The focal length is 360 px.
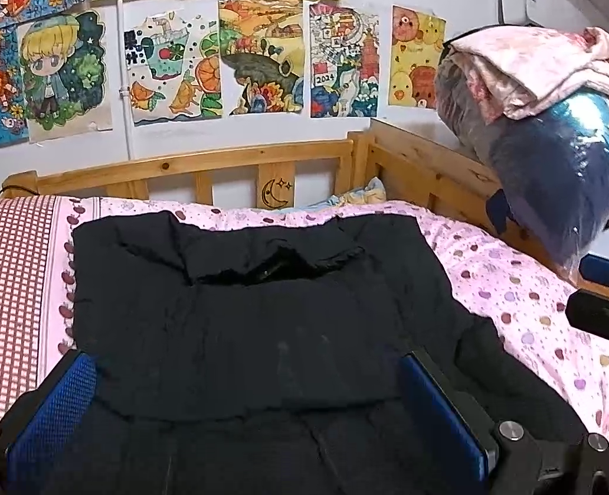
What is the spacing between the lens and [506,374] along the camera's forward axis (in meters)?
0.345

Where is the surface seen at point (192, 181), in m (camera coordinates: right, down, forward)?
(-0.309, -0.185, 0.974)

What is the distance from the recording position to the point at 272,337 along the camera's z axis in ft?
1.054

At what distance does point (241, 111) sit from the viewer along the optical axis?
0.970m

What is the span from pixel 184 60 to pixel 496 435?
999mm

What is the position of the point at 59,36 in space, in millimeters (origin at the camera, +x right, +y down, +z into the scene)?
(-594, -545, 652)

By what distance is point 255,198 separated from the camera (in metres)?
1.078

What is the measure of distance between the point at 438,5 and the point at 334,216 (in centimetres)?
98.6

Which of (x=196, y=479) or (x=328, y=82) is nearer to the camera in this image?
(x=196, y=479)

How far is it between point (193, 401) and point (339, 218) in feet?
1.299

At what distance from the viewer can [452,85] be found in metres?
0.691

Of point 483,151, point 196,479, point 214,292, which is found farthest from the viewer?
point 483,151

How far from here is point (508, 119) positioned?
53.9cm

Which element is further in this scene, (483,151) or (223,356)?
(483,151)

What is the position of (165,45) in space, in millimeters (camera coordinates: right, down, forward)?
(-342, -531, 793)

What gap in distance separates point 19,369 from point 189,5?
2.978 feet

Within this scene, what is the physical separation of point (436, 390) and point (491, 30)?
0.799m

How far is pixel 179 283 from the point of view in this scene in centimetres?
39.0

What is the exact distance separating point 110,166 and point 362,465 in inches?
35.25

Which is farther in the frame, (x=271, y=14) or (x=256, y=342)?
(x=271, y=14)

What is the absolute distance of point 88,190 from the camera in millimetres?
856

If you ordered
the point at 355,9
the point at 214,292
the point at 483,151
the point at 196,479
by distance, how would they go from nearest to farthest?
the point at 196,479
the point at 214,292
the point at 483,151
the point at 355,9

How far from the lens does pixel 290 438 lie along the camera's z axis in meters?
0.267
